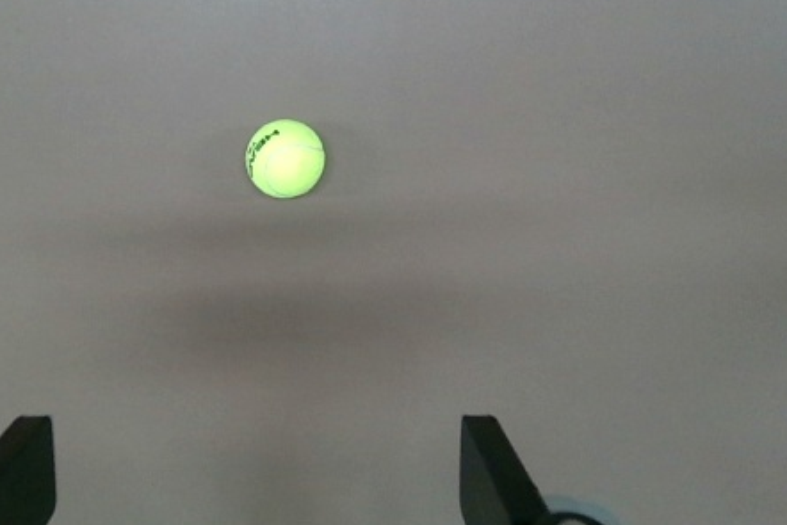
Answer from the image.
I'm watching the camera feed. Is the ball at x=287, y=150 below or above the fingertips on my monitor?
Above

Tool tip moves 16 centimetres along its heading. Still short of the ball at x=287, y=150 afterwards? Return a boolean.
True

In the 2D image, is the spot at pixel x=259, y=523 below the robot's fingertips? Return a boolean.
True

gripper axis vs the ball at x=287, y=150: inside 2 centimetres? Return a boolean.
False

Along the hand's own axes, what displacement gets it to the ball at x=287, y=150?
Left 0.3 centimetres / up 4.0 centimetres / forward 39.4 centimetres

